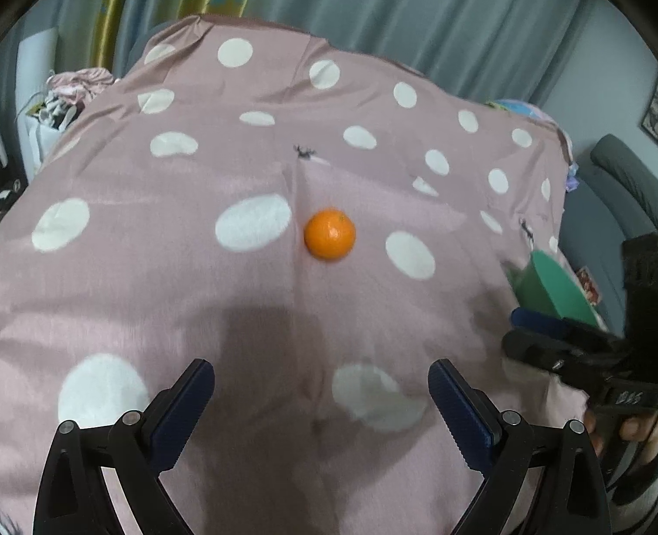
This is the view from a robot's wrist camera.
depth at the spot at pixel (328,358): 182 mm
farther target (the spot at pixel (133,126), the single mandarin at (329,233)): the spot at pixel (133,126)
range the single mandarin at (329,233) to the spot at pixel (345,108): 417 mm
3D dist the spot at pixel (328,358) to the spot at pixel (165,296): 123 mm
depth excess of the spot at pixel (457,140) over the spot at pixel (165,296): 417 mm
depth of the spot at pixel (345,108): 501 mm
